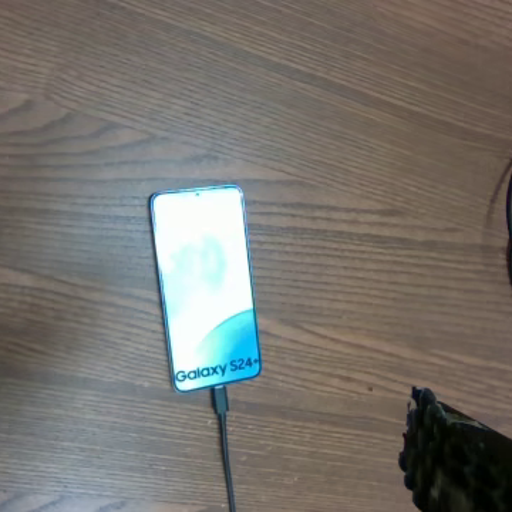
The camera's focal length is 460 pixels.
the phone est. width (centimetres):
7
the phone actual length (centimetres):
15
